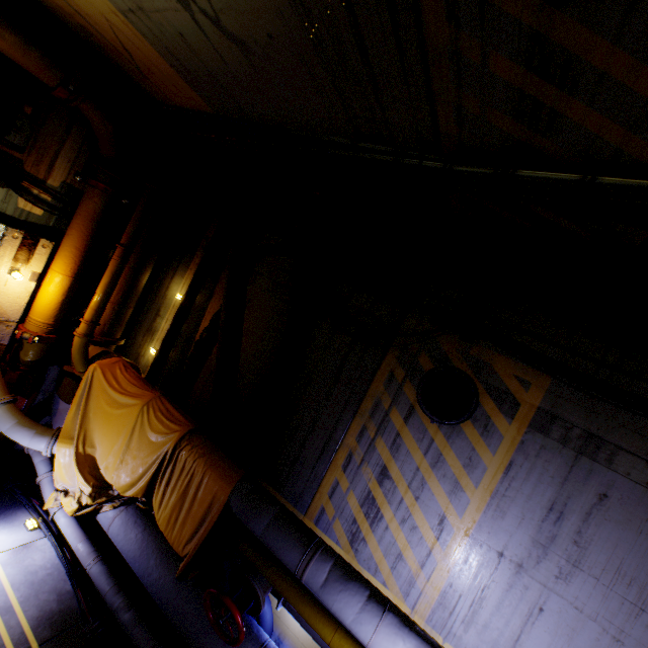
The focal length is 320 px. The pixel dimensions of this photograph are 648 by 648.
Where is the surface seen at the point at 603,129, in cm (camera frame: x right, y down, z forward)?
(204, -142, 236)

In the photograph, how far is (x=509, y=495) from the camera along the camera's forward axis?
4.17 m

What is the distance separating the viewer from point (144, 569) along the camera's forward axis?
4801 mm

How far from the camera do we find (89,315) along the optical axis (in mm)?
5891

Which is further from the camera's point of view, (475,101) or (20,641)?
(20,641)

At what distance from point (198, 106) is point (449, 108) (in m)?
4.32

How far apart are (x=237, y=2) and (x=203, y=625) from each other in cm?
704

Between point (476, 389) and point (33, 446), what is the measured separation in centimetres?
700

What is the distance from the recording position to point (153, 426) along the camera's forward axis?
525 cm

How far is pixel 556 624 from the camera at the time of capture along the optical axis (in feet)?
12.4

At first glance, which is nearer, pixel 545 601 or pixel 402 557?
pixel 545 601

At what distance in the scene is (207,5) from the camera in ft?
10.0

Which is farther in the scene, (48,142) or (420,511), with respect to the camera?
(48,142)

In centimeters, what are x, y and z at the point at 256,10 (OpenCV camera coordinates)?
(-59, -274, 284)

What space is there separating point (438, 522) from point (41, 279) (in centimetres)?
796

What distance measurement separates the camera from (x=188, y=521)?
470cm

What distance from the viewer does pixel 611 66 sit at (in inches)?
77.1

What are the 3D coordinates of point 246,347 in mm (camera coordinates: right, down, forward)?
(-1508, 463, 6309)

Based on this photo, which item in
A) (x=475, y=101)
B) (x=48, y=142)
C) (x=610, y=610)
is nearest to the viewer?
(x=475, y=101)

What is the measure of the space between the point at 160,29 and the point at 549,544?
767 cm

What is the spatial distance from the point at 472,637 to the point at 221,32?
7.57 meters

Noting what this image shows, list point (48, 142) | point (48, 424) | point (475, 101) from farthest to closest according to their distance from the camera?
point (48, 424), point (48, 142), point (475, 101)

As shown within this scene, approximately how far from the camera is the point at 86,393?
5.71 meters
